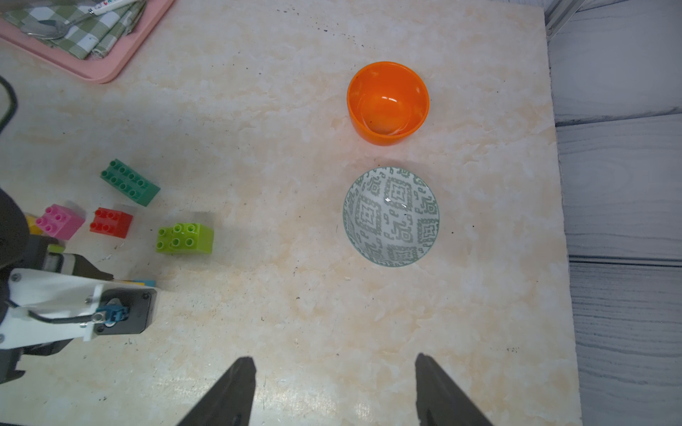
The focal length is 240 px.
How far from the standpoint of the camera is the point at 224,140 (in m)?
0.369

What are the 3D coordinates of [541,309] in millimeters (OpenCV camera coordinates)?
(295, 111, 343)

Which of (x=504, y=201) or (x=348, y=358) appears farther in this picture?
(x=504, y=201)

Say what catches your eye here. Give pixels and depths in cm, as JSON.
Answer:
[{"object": "red brick", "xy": [109, 222], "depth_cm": 31.5}, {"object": "orange bowl", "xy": [387, 102], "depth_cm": 37.7}, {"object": "patterned bowl", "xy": [391, 217], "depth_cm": 33.4}]

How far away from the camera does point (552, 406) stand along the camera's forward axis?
1.030ft

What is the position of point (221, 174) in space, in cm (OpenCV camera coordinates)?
(-17.2, -7.1, 35.6)

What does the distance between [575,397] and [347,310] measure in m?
0.323

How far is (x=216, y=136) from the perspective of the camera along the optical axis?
37.0 cm

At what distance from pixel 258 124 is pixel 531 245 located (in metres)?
0.458

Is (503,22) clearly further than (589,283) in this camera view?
Yes

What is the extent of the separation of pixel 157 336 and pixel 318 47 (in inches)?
19.02

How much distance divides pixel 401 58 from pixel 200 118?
1.170 ft

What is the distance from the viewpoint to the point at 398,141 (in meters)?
0.353

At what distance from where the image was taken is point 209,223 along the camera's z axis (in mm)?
338

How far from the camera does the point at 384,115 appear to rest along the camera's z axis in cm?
37.4

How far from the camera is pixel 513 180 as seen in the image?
38.8 centimetres

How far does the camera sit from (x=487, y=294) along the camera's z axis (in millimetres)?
342
